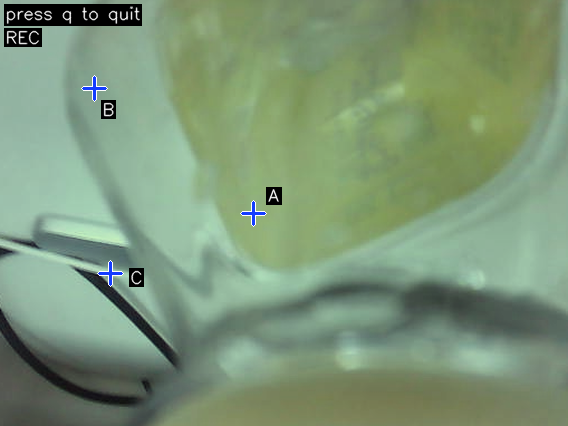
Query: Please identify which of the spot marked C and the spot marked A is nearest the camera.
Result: The spot marked A
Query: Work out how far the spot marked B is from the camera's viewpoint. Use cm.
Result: Around 18.6 cm
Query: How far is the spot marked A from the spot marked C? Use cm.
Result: Around 10.0 cm
